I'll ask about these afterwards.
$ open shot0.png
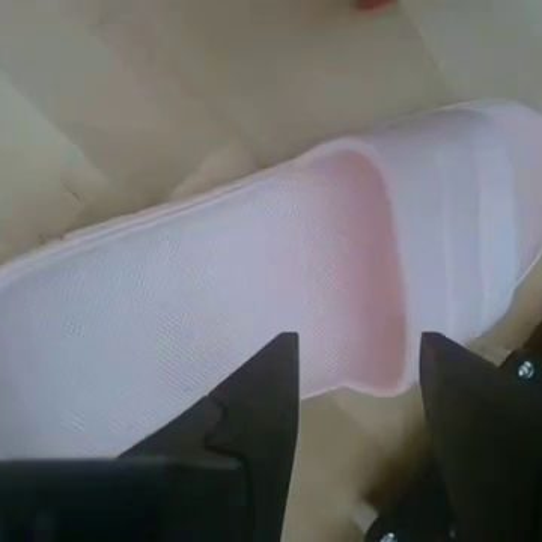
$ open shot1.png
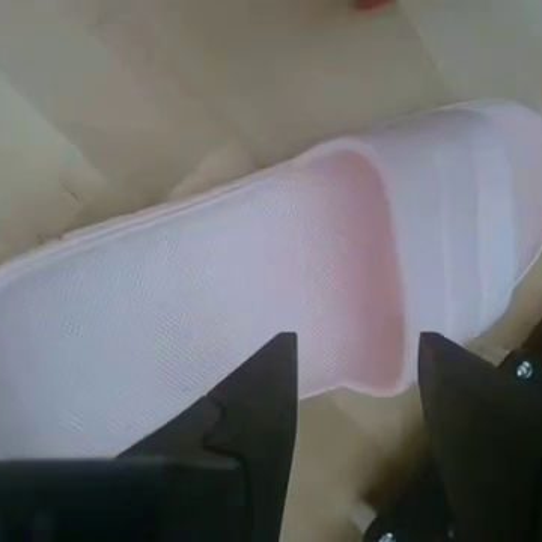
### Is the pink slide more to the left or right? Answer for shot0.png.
right

